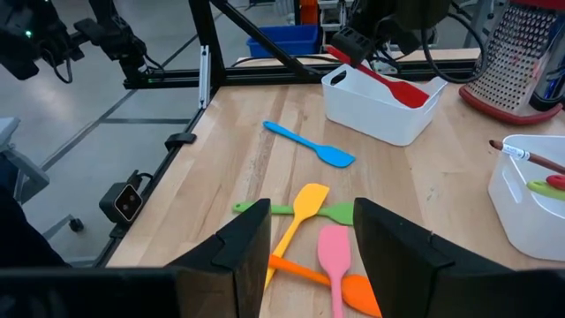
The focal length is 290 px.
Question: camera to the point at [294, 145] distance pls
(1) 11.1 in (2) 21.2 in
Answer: 2

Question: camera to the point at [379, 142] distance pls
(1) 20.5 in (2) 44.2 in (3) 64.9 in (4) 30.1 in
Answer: 1

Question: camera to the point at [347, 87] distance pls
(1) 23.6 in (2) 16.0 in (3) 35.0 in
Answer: 1

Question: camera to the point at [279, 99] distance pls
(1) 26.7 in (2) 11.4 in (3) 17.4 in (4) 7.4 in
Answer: 1

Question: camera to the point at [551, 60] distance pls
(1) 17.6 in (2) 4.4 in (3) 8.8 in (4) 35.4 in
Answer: 1

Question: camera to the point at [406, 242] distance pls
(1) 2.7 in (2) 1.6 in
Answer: 1

